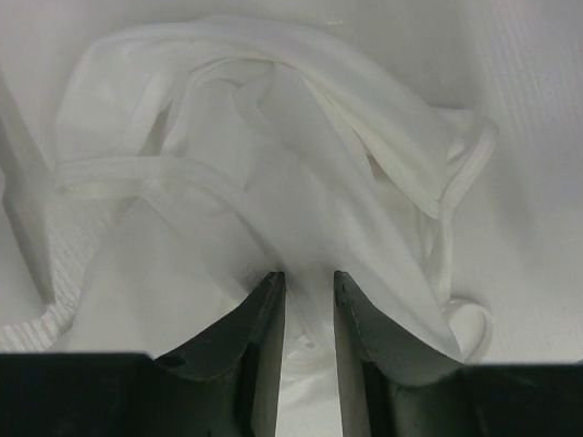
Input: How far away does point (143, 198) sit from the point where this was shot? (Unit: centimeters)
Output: Looks like 15.4 centimeters.
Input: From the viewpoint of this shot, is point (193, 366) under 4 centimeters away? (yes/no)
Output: No.
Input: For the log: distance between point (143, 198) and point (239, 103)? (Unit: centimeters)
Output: 4.8 centimeters
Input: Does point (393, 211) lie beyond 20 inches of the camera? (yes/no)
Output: No.
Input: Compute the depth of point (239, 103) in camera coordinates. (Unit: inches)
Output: Somewhere near 5.7 inches.
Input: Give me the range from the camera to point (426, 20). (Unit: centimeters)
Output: 20.2 centimeters, roughly.
